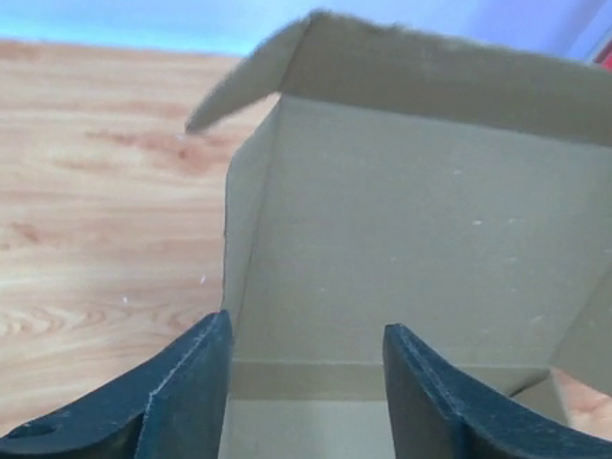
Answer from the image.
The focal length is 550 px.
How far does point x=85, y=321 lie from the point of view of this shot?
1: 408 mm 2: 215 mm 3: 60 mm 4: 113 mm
1
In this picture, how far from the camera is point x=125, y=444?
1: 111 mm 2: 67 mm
2
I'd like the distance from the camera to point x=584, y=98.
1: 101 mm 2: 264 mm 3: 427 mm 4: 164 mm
2
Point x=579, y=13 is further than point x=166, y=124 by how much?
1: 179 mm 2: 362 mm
1
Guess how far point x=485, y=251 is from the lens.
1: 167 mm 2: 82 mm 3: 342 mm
3
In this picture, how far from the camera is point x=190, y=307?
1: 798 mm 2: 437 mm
2
